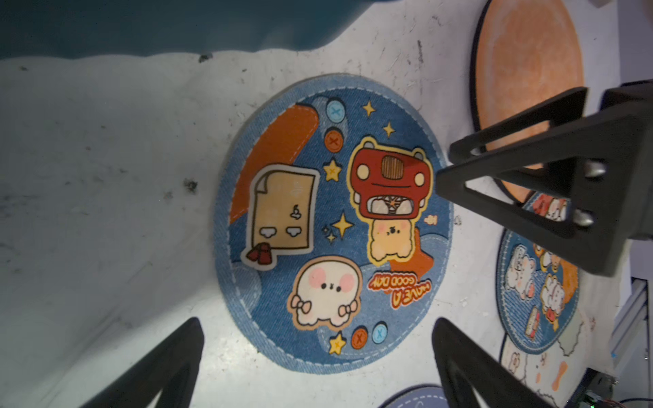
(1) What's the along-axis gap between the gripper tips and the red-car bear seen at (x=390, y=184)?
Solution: 8.9cm.
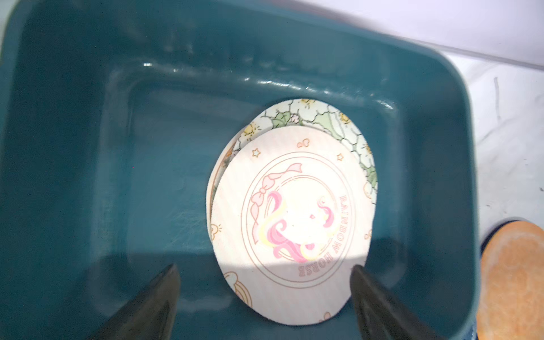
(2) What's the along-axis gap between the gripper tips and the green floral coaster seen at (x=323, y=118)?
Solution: 15.3cm.
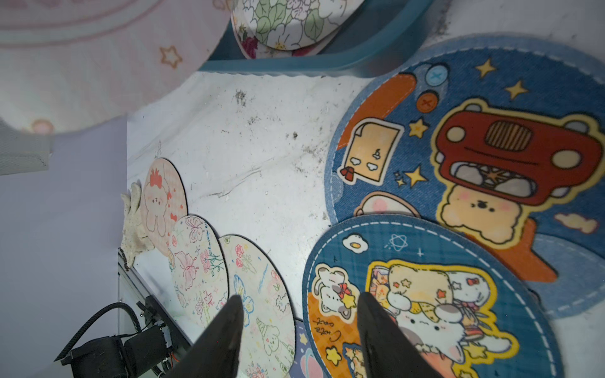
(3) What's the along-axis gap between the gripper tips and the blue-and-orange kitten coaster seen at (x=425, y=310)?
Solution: 4.5cm.
